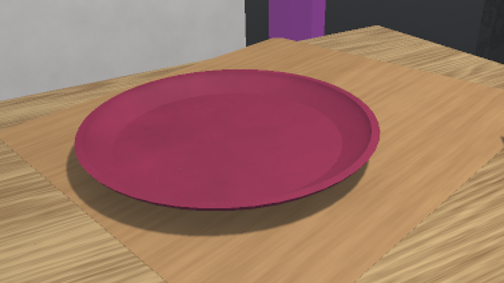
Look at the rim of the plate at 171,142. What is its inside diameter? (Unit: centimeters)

18.3 cm

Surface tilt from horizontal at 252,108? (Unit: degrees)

0 deg

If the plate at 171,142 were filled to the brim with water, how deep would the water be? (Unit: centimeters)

1.2 cm

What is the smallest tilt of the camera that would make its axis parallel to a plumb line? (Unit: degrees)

62 deg

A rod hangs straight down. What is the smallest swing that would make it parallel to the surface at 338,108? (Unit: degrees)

57 deg

